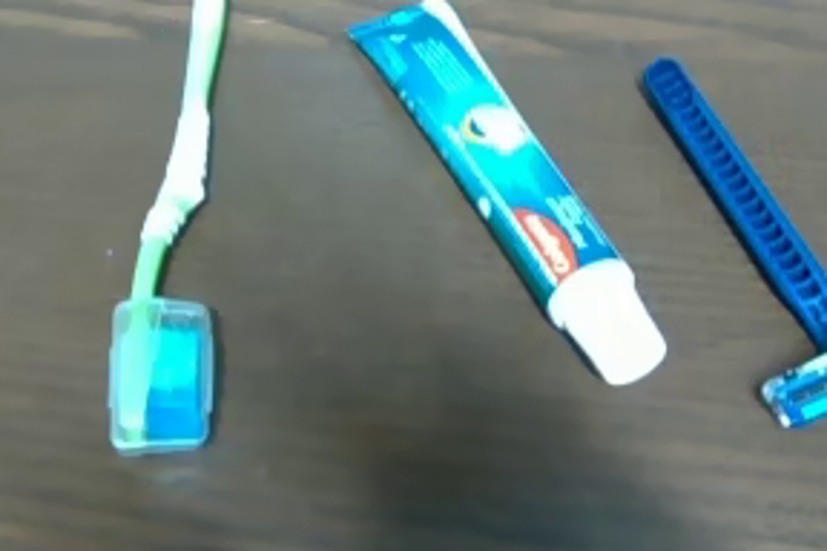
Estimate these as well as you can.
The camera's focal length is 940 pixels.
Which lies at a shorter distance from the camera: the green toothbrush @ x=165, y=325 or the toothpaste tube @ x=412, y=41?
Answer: the green toothbrush
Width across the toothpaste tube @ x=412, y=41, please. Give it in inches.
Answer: About 0.9 in, judging by the image.
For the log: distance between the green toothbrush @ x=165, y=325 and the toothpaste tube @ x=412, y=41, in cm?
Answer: approx 11.6 cm
